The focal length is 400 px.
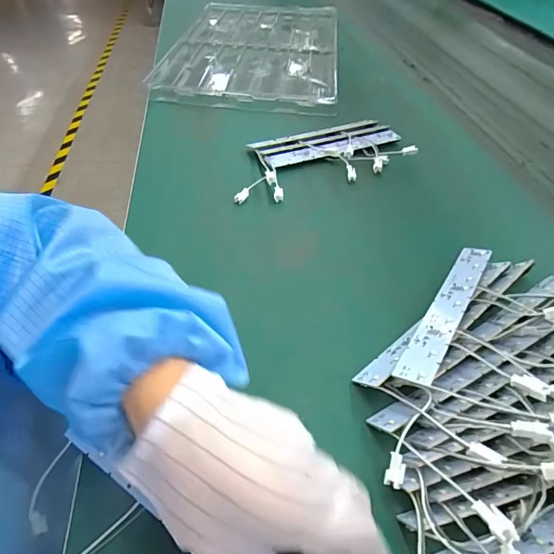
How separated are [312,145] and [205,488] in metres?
0.437

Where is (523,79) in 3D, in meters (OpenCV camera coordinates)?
(0.469, -0.384, 0.796)

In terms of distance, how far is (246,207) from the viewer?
1.461ft

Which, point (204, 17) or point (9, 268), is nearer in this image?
point (9, 268)

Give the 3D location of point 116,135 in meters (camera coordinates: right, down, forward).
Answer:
(-0.804, -0.708, 1.849)

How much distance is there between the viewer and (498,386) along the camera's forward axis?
11.95 inches

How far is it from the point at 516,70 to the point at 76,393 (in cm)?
98.5

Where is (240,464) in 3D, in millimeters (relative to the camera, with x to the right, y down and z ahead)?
(-18, 84, 186)

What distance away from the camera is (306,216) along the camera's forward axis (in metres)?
0.462

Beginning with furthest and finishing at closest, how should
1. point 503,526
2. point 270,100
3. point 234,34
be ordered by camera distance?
point 234,34 > point 270,100 > point 503,526

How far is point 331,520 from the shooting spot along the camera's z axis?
187 mm

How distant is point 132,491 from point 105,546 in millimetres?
29

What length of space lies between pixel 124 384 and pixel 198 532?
74 mm

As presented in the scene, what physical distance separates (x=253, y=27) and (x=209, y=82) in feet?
1.186

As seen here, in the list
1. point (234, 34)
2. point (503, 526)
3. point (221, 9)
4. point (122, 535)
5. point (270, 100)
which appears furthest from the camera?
point (221, 9)

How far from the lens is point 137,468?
188 mm

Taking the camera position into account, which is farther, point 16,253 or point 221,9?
point 221,9

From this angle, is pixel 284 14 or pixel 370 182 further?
pixel 284 14

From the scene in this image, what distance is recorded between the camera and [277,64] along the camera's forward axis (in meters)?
0.705

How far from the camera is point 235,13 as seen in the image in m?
0.901

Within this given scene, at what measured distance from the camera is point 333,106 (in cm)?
60.2

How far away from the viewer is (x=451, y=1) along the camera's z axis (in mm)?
1136

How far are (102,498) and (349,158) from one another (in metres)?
0.433
